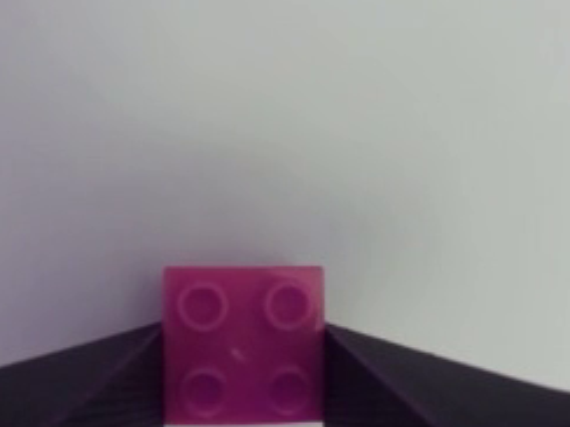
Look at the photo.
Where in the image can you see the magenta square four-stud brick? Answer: (244, 346)
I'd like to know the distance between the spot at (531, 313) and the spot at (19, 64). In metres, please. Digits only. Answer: 0.151
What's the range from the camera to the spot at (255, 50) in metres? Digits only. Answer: 0.132
